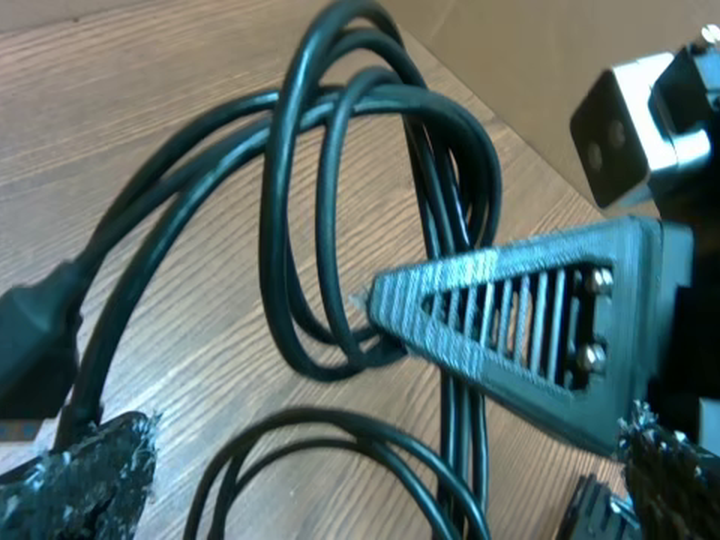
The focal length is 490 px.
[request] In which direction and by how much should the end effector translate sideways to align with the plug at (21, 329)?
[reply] left 7.4 cm
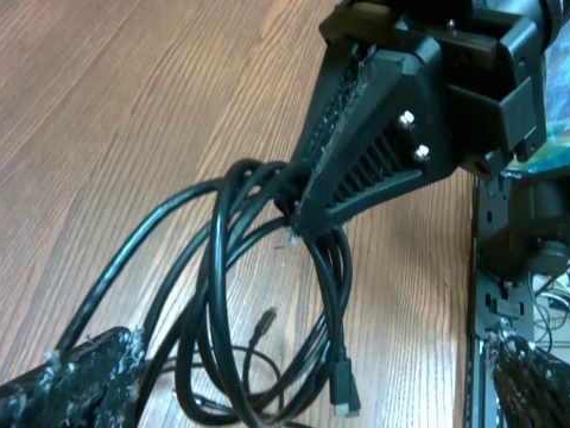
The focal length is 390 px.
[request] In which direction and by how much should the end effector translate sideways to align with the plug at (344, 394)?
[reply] right 1.3 cm
